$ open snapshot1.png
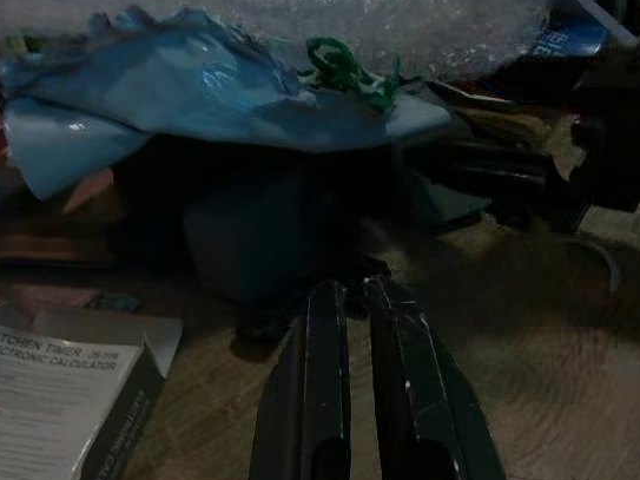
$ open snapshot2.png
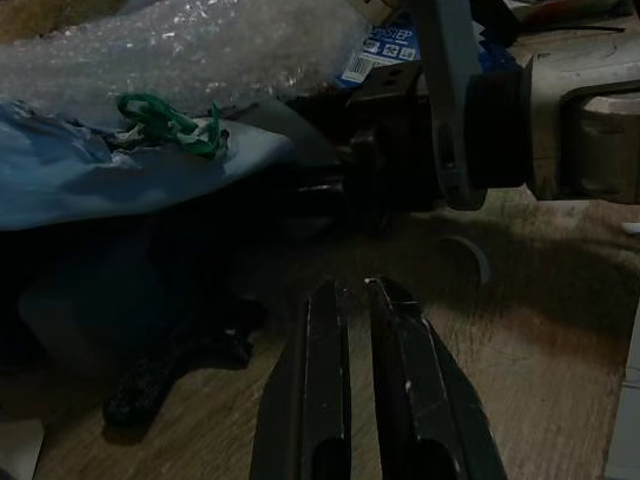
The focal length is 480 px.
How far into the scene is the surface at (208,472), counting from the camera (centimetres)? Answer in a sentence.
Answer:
I'd estimate 18.4 cm.
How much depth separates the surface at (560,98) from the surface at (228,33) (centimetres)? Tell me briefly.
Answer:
4.5 cm behind.
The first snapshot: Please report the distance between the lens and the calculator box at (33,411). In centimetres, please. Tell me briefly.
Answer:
Estimated at 17.9 cm.
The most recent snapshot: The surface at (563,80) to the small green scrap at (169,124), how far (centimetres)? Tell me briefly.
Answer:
14.4 cm
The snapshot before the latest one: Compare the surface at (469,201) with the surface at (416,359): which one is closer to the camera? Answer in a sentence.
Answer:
The surface at (416,359) is the nearer one.
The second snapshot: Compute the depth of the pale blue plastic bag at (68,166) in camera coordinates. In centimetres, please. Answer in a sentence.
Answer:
It's roughly 14.5 cm from the lens.
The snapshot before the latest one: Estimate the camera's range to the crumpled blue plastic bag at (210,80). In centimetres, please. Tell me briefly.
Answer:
18.5 cm, roughly.
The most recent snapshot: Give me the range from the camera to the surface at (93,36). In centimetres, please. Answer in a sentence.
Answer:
The depth is 20.7 cm.
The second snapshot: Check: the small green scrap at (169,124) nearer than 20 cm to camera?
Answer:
Yes
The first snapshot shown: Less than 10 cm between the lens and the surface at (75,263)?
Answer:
No
